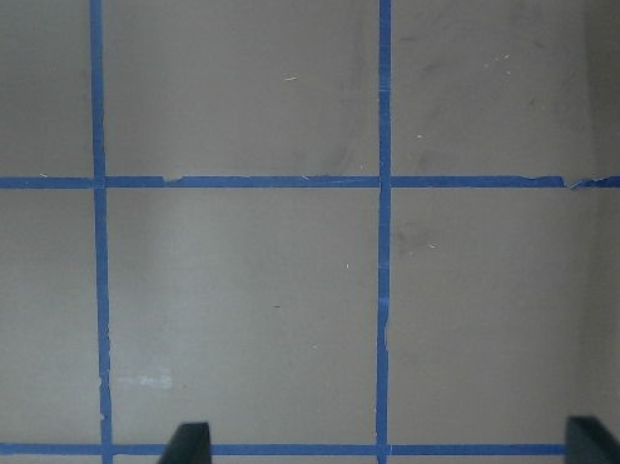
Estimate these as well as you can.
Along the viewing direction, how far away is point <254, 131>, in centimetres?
49.6
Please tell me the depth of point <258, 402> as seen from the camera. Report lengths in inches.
20.5
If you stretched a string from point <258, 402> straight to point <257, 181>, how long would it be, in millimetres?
195
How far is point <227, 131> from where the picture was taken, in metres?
0.497
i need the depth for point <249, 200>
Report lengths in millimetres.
502
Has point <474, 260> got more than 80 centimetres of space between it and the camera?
no
